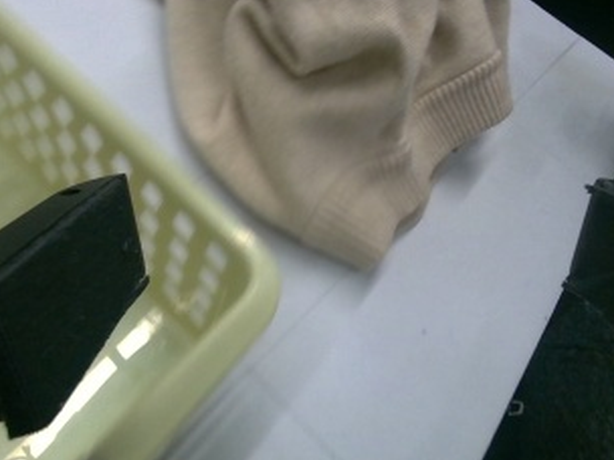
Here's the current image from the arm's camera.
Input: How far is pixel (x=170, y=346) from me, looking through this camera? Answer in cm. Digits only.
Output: 18.4
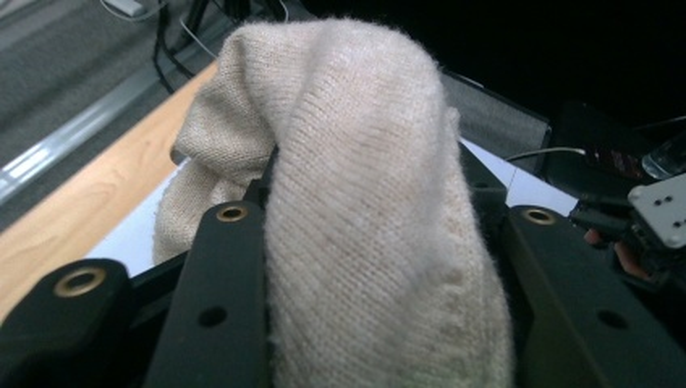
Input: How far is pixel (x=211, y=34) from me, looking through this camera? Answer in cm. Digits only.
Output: 146.4
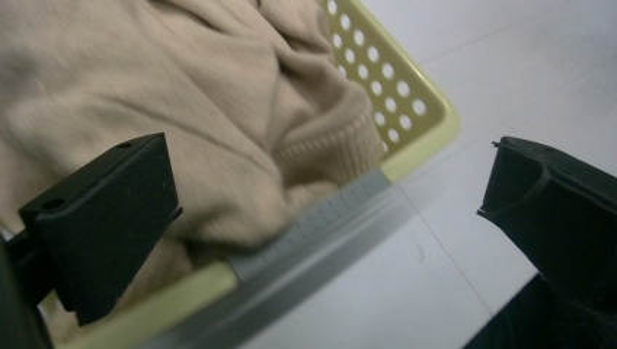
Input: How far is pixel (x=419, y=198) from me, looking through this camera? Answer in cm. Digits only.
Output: 23.6
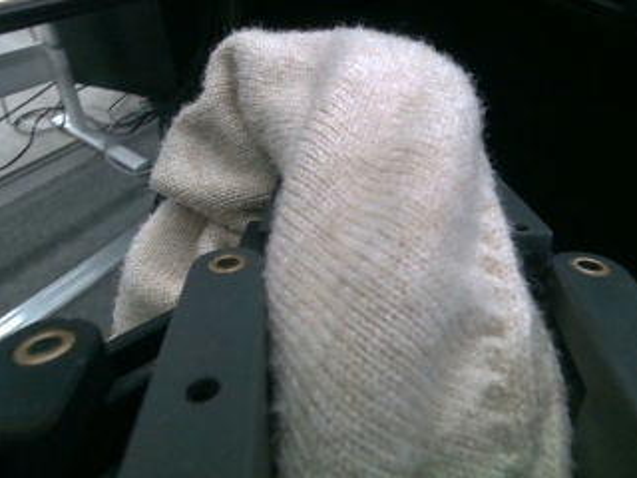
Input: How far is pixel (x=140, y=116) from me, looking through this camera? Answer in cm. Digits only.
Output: 218.1
